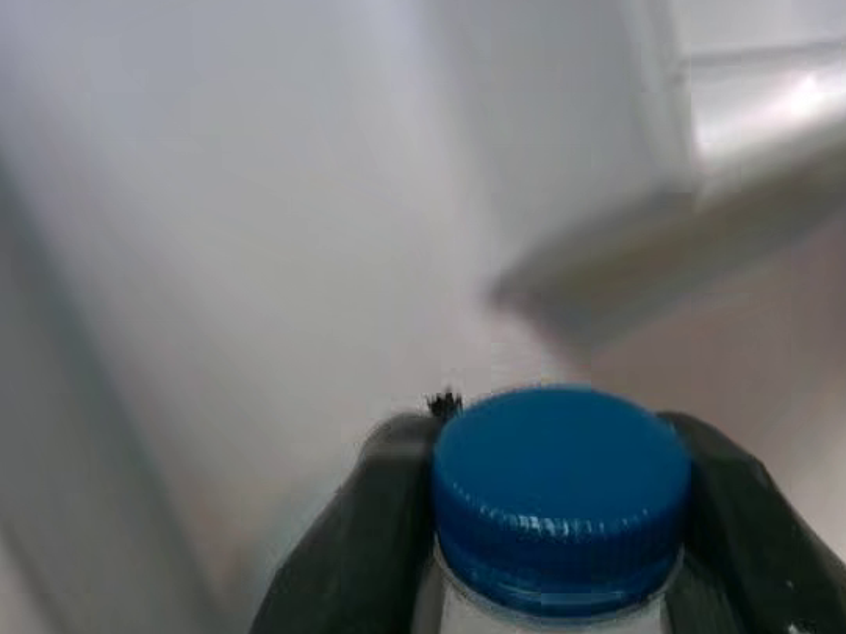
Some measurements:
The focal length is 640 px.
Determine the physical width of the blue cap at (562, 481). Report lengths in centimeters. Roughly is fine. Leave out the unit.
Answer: 3
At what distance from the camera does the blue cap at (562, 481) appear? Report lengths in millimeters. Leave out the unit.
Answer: 69
